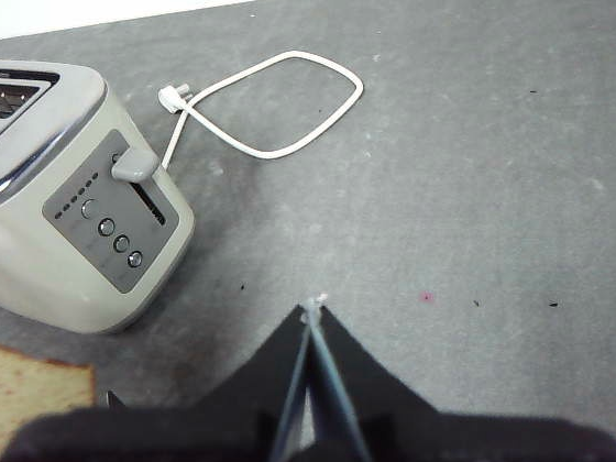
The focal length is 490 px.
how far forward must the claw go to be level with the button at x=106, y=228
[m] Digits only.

0.227

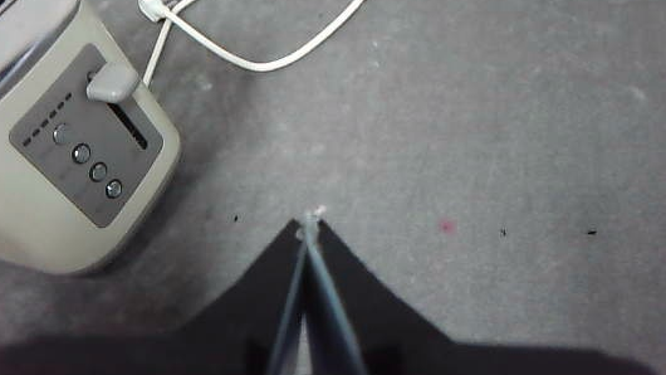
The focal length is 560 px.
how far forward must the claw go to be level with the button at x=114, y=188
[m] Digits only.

0.245

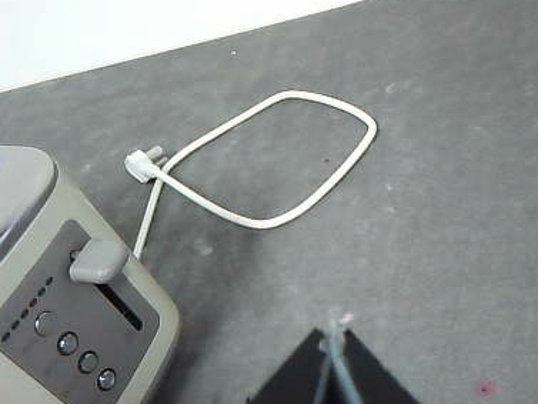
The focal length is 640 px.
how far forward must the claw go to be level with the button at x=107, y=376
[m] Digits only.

0.227

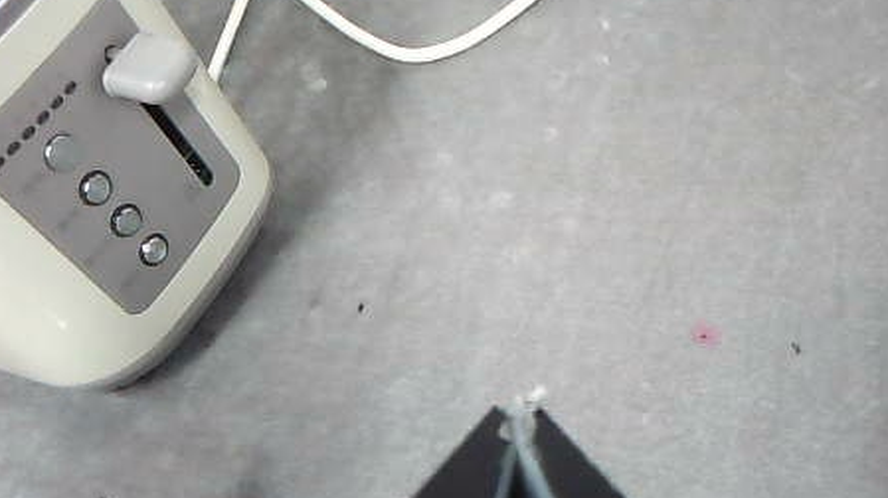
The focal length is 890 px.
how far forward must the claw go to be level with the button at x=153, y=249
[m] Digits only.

0.237

